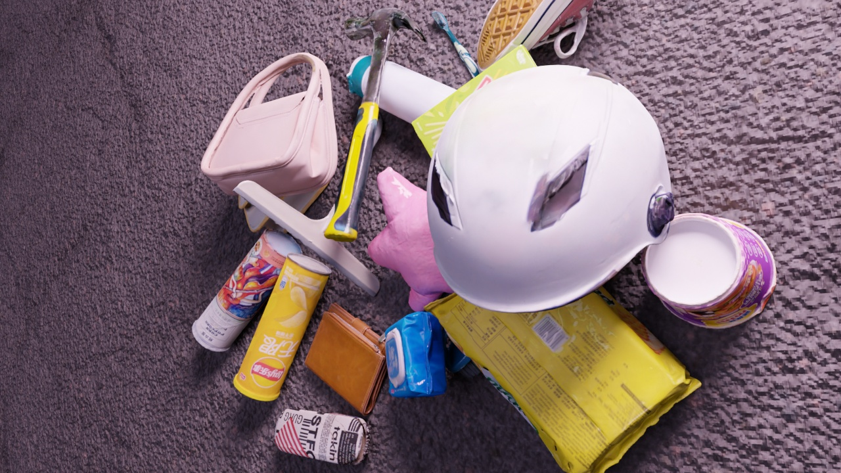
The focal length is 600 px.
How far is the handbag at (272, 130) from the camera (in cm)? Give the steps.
Opposite edges: (286, 55), (286, 196)
Real size parallel to the image plane ≈ 20.7 cm
Size in the image = 196 - 55 = 141 px
Distance from the camera = focal length * real size / size in the image = 600 * 20.7 / 141 = 88.1 cm
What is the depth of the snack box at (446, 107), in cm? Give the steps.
Opposite edges: (420, 140), (526, 48)
Real size parallel to the image plane ≈ 16.1 cm
Size in the image = sqrt((526 - 420)^2 + (140 - 48)^2) = 140 px
Distance from the camera = focal length * real size / size in the image = 600 * 16.1 / 140 = 69.0 cm
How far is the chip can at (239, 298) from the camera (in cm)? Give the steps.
Opposite edges: (288, 236), (203, 347)
Real size parallel to the image plane ≈ 22.1 cm
Size in the image = sqrt((288 - 203)^2 + (347 - 236)^2) = 140 px
Distance from the camera = focal length * real size / size in the image = 600 * 22.1 / 140 = 94.7 cm
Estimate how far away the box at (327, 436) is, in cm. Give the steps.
Opposite edges: (275, 430), (367, 443)
Real size parallel to the image plane ≈ 12.8 cm
Size in the image = sqrt((367 - 275)^2 + (443 - 430)^2) = 93 px
Distance from the camera = focal length * real size / size in the image = 600 * 12.8 / 93 = 82.6 cm
